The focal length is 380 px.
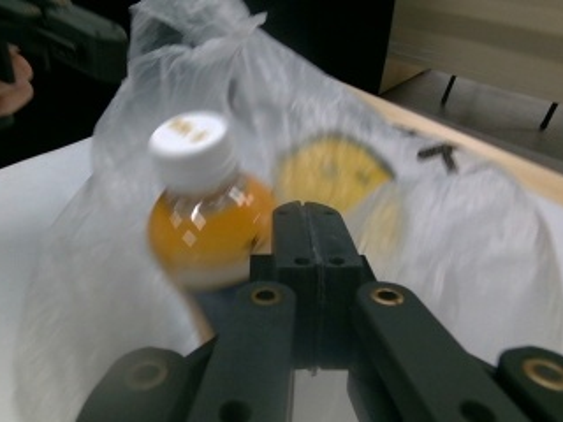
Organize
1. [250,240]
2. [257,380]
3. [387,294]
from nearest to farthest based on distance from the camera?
[257,380] < [387,294] < [250,240]

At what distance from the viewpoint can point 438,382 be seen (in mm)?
51

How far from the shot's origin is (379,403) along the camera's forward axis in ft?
0.20

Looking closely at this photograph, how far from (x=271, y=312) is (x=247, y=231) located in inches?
3.18

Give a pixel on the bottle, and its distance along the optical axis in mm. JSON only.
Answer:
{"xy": [199, 225], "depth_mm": 143}

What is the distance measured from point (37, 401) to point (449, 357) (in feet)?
0.92

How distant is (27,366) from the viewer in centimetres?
25.9

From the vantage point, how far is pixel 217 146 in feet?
0.44

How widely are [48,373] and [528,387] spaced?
29.3cm

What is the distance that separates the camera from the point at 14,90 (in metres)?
0.25

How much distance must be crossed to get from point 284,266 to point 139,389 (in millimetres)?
38

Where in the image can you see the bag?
[467, 238]

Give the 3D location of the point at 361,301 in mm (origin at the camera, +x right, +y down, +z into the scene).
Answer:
(14, 16, 68)

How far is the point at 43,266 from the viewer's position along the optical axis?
0.32m

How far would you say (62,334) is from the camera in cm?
27.3

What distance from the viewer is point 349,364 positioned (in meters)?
0.08

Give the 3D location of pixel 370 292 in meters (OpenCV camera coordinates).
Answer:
(0.016, 0.015, 0.071)

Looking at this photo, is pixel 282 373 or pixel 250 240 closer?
pixel 282 373
